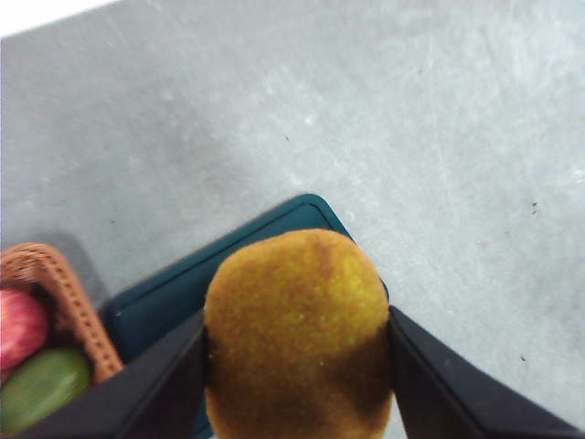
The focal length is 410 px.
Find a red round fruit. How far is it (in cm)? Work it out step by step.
Position in the image: (23, 315)
Edges: (24, 293), (24, 358)
Size in pixels = 358 - 293 = 65 px
Real size ≈ 5.4 cm
Distance = focal length × real size / size in pixels = 410 × 5.4 / 65 = 34.1 cm
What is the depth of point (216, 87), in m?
0.54
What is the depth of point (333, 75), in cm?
56.9
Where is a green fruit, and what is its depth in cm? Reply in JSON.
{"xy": [56, 375], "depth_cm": 33.8}
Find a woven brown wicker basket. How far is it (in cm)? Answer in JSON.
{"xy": [29, 264], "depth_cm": 36.6}
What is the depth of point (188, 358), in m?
0.10
